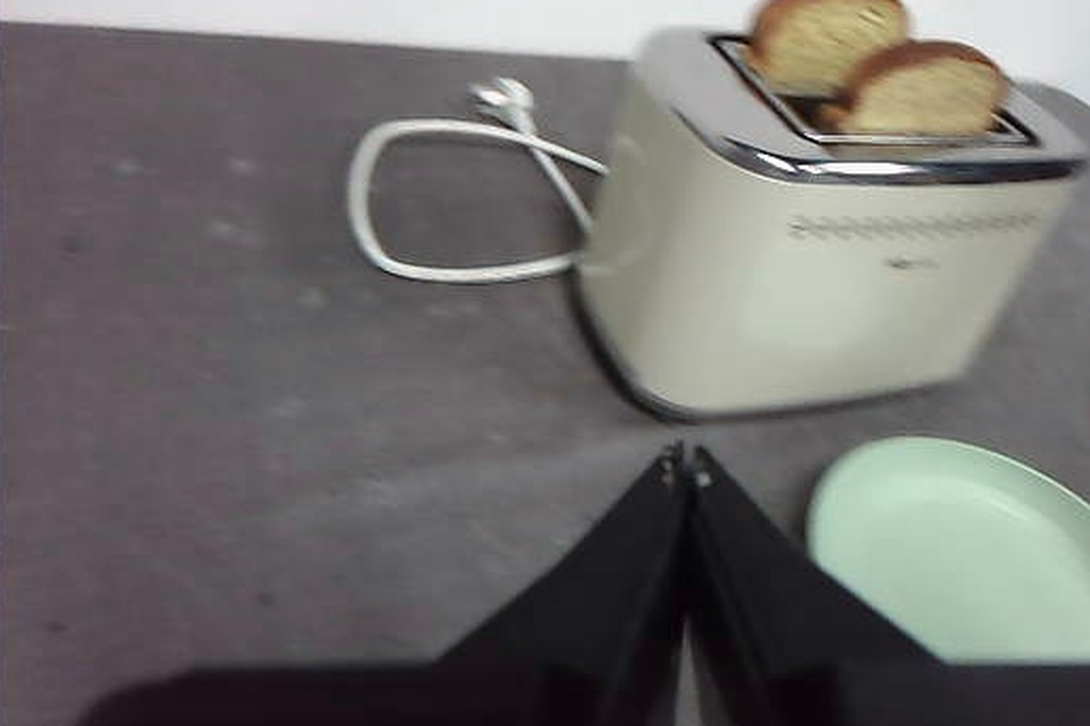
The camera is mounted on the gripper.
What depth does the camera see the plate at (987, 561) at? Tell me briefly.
The camera is separated from the plate at (987, 561) by 50.8 centimeters.
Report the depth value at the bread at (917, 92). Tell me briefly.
The bread at (917, 92) is at a depth of 46.8 centimeters.
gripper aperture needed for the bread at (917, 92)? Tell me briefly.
Width-wise, the bread at (917, 92) comes in at 4.8 centimeters.
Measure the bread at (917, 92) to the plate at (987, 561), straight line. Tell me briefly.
The distance separating the bread at (917, 92) and the plate at (987, 561) is roughly 24.8 centimeters.
